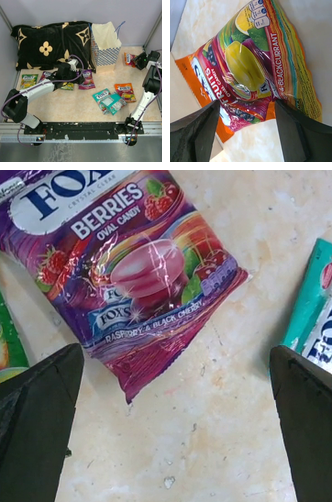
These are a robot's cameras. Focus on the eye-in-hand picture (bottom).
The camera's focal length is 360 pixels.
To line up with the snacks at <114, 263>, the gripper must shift left.
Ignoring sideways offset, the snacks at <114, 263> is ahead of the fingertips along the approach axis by 9.0 centimetres.
